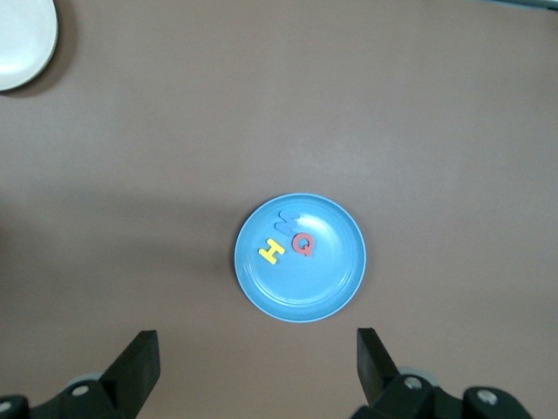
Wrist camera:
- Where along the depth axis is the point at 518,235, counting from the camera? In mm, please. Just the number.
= 528
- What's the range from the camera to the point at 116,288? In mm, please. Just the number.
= 534
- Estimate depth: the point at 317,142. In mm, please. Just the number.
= 519
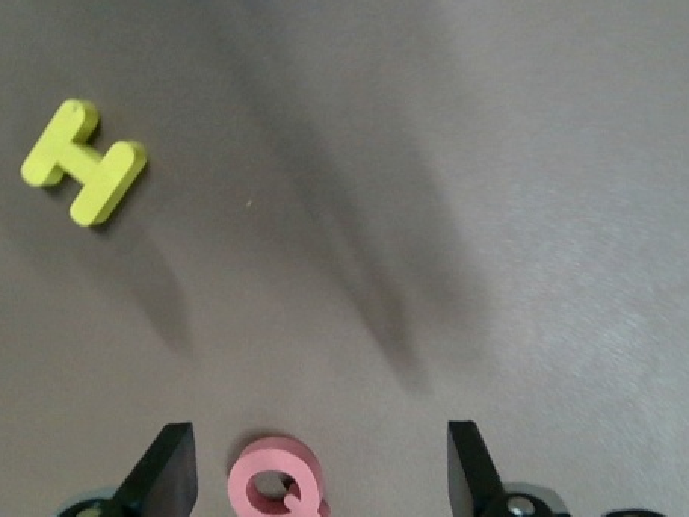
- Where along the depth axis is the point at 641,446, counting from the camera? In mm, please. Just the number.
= 191
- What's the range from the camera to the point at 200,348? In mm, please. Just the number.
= 203
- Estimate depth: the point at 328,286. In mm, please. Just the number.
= 193
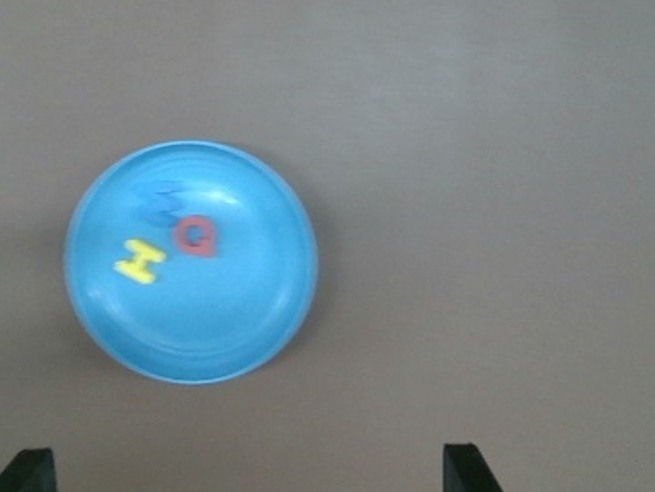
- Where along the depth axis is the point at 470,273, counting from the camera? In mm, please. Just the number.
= 560
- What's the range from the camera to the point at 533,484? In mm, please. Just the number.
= 592
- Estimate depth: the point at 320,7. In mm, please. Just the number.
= 522
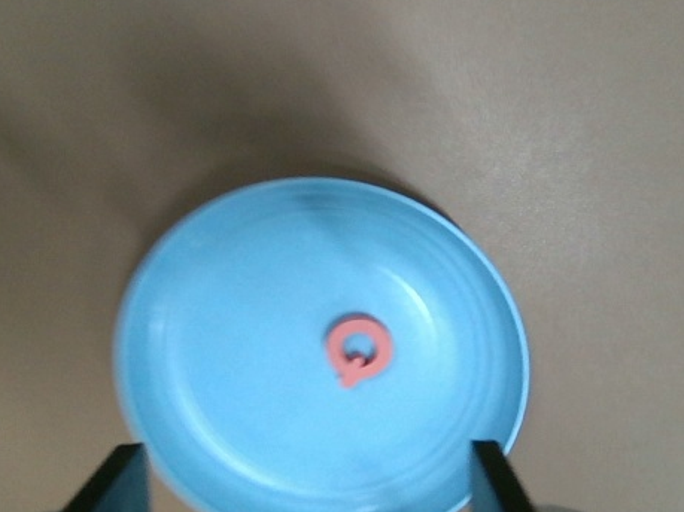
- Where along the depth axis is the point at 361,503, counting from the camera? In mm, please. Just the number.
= 311
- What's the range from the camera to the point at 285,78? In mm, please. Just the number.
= 264
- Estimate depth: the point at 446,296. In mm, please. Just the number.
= 282
